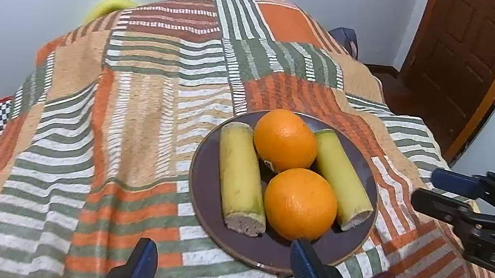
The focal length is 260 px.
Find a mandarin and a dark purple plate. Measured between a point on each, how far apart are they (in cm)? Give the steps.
Mandarin: pixel (285, 142), depth: about 21.5 cm
Dark purple plate: pixel (266, 252), depth: about 20.4 cm
Gap in the image plane: about 9.5 cm
Depth gap = 21.5 - 20.4 = 1.1 cm
Total distance = sqrt(gap in the image plane^2 + depth gap^2) = sqrt(9.5^2 + 1.1^2) = 9.6 cm
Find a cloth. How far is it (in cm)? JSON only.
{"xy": [87, 166], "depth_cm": 26.2}
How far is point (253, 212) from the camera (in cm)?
20.0
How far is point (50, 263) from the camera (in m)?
0.17
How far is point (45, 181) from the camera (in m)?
0.25
